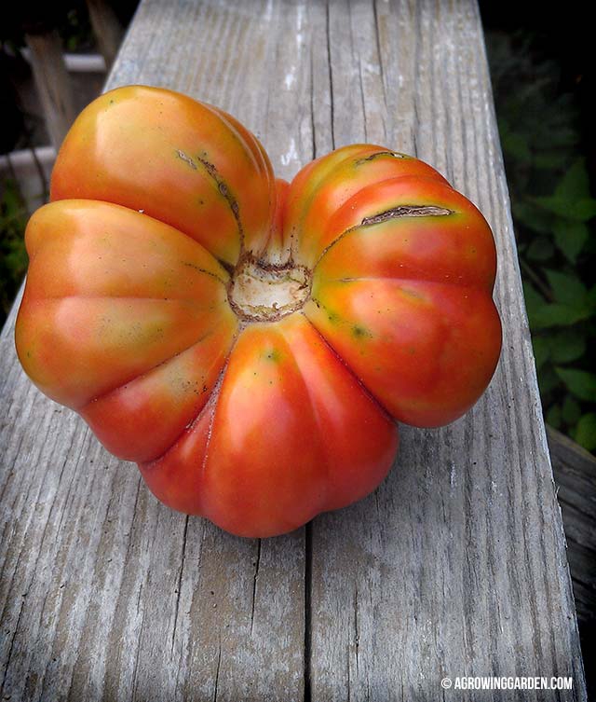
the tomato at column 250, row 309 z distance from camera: 24.6 cm
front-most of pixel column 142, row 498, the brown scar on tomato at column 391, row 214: the brown scar on tomato at column 391, row 214
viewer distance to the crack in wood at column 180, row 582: 26.4 cm
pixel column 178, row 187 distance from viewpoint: 23.5 cm
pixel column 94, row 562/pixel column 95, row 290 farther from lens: pixel column 94, row 562
